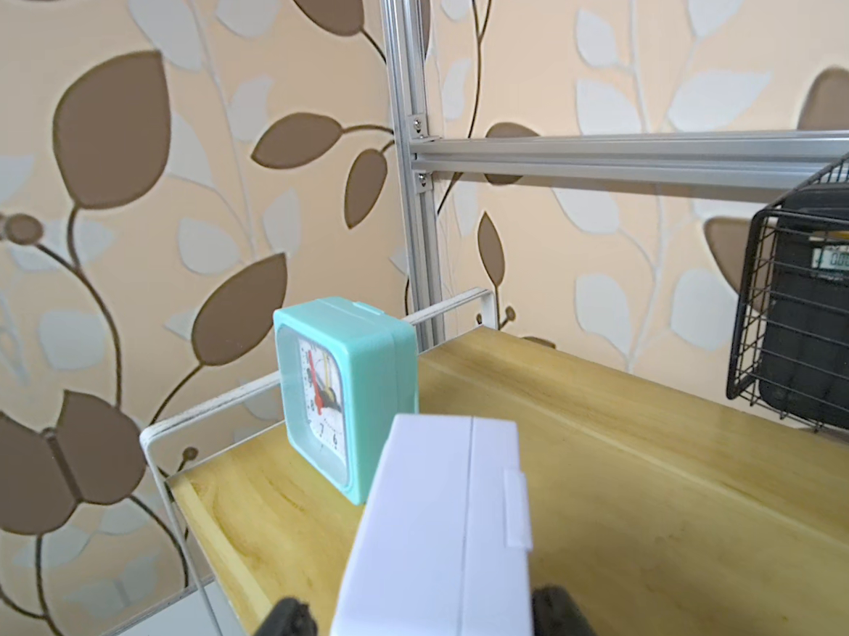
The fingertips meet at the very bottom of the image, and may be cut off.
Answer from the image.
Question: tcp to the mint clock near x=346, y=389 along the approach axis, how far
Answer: ~8.1 centimetres

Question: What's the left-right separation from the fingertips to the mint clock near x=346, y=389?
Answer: 2.5 centimetres left

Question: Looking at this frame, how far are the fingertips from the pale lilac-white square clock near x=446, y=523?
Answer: ~2.2 centimetres

